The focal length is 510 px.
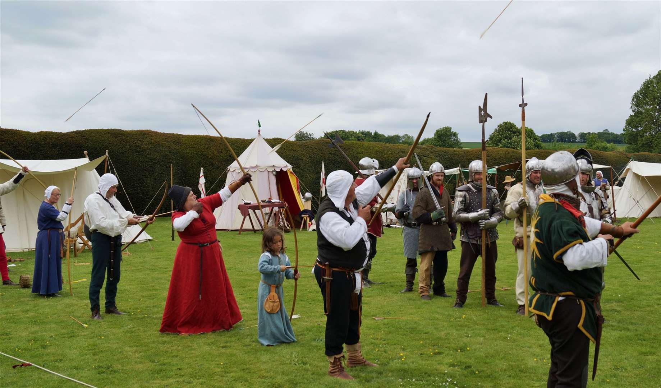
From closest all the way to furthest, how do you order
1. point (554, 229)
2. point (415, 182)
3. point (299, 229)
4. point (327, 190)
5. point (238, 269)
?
1. point (554, 229)
2. point (327, 190)
3. point (415, 182)
4. point (238, 269)
5. point (299, 229)

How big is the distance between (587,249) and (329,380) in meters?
2.14

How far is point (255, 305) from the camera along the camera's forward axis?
250 inches

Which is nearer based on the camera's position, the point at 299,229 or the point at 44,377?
the point at 44,377

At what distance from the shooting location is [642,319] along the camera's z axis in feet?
17.6

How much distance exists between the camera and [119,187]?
17.0 m

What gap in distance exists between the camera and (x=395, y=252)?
10734mm

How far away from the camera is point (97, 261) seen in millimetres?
5664

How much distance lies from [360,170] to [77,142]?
41.1 feet

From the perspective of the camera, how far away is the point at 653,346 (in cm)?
451

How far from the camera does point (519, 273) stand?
219 inches

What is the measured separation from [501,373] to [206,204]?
3.16 m

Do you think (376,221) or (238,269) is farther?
(238,269)

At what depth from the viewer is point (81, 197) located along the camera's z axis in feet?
38.4

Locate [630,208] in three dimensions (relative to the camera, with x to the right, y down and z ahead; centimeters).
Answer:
(1042, 51, 1770)

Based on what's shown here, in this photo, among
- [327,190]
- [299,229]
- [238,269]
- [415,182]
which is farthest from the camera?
[299,229]

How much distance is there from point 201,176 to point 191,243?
38.2ft

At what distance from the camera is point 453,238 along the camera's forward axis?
6734 mm

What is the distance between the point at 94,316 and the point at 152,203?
12.3 metres

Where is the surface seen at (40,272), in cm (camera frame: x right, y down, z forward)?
(-401, 108, 704)

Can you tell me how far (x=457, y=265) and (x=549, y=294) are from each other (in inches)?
251

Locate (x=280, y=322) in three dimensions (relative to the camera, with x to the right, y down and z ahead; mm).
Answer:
(-470, 1215, 4836)
